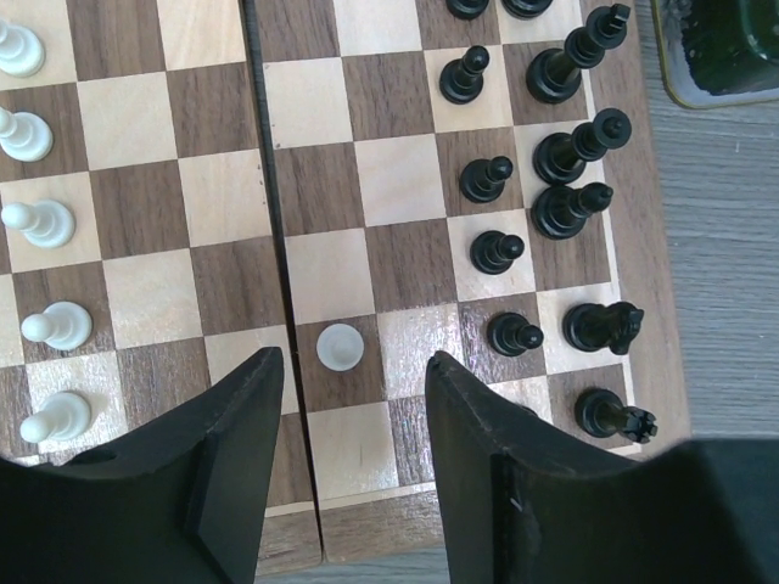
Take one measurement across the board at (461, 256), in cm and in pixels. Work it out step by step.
Real span ≈ 14.1 cm
Edge pixels: (290, 281), (664, 228)
Apparent span = √((664 − 290)² + (281 − 228)²) = 378 px
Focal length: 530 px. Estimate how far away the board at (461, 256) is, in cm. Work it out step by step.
Depth = focal length × real span ÷ apparent span = 530 × 14.1 ÷ 378 = 19.8 cm
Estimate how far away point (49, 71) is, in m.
0.176
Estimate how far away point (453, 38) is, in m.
0.191
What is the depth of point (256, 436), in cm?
11.1
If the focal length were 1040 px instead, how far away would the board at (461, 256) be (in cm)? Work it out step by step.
Depth = focal length × real span ÷ apparent span = 1040 × 14.1 ÷ 378 = 38.8 cm
